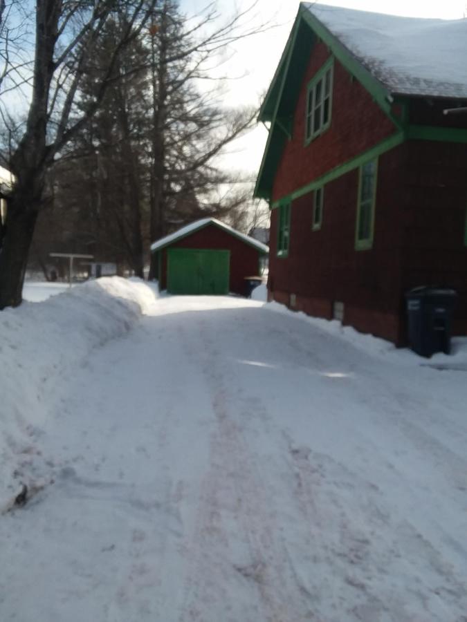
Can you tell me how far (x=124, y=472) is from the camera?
13.7 feet

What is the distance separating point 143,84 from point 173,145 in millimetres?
19005

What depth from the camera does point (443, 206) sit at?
8.65 meters

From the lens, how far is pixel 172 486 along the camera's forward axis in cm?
396

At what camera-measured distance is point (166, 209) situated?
3666 cm

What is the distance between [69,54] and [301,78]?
332 inches

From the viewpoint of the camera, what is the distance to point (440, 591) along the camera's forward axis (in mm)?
2791

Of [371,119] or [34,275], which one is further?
[34,275]

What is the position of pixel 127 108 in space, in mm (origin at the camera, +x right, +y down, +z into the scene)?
(-5206, -9953, 26156)

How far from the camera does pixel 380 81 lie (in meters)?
8.08

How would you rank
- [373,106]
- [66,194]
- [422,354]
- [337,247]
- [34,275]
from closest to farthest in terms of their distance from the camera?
[422,354] → [373,106] → [337,247] → [66,194] → [34,275]

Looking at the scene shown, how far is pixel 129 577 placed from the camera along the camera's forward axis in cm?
290

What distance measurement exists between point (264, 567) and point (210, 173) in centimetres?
3351

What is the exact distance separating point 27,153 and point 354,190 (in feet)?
20.8

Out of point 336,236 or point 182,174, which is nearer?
point 336,236

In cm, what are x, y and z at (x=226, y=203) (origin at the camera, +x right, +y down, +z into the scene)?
(-48, -743, 3672)

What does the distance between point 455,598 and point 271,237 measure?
17.1m

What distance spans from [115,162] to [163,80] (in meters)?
19.5

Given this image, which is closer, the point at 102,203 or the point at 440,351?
the point at 440,351

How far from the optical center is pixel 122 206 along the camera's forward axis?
37.1 m

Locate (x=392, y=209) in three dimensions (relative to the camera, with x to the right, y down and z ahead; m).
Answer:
(2.68, -1.72, 8.96)

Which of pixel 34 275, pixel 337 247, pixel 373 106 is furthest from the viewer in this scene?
pixel 34 275

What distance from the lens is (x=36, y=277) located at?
2077 inches
